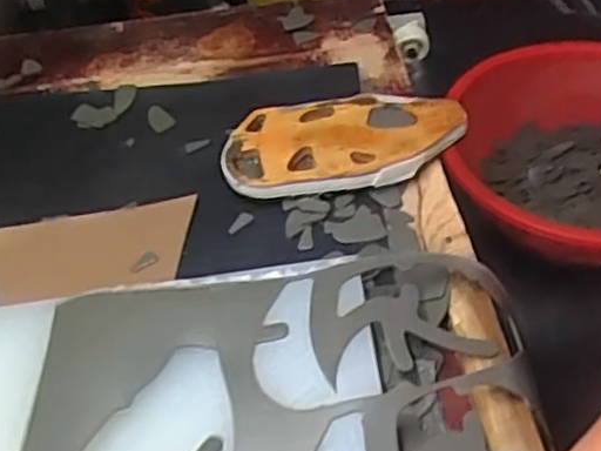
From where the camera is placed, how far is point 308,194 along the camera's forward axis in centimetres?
64.8

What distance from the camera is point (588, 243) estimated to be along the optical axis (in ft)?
2.886

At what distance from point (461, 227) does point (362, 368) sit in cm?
16.9

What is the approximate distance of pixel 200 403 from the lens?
493 millimetres

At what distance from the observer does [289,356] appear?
1.676 ft

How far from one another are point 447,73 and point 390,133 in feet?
1.970

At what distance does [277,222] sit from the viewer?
2.113ft

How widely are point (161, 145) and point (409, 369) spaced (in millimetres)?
339

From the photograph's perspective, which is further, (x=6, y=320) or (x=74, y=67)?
(x=74, y=67)

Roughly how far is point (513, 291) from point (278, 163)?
47.4 cm

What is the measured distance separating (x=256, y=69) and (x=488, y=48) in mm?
664

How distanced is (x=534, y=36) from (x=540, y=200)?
1.488ft

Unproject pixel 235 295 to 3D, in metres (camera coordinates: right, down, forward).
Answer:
(-0.046, 0.049, 0.544)

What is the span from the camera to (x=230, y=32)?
2.719 ft

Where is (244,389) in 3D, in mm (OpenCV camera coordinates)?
(-36, 105, 503)

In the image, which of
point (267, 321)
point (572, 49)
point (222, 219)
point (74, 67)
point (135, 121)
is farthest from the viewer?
point (572, 49)

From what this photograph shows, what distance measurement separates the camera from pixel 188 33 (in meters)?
0.835

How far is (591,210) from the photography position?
0.989 meters

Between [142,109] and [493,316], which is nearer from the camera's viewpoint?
[493,316]

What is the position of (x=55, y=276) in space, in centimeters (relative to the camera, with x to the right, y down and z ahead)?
(-19.7, 4.0, 63.0)

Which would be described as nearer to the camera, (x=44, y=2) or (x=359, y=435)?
(x=359, y=435)

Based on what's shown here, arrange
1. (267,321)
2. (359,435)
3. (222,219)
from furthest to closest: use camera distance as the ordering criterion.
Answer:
1. (222,219)
2. (267,321)
3. (359,435)

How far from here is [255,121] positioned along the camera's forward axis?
69.2 centimetres
